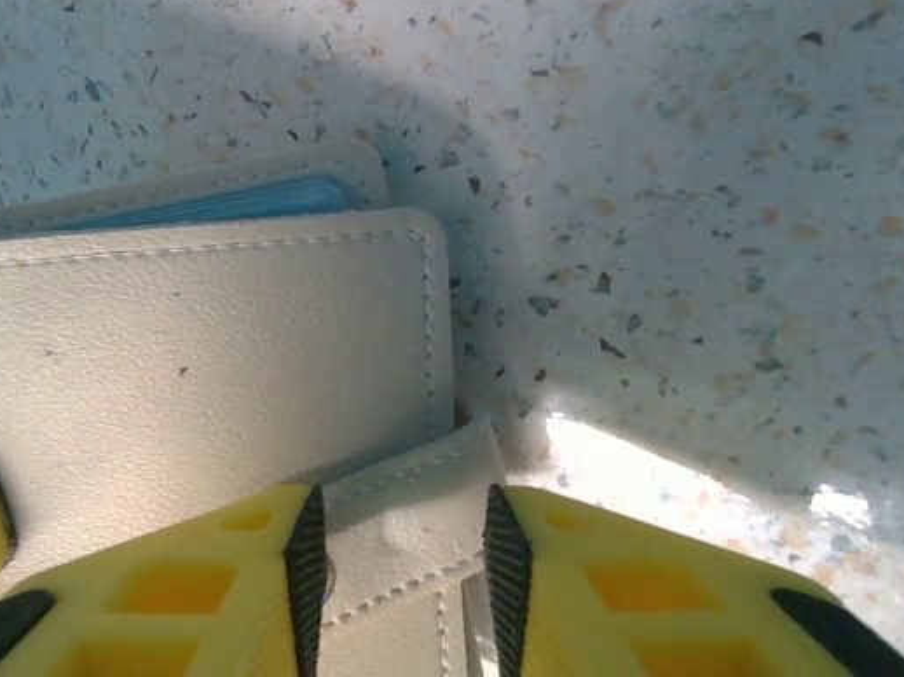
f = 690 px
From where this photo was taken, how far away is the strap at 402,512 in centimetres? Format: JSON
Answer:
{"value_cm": 10}
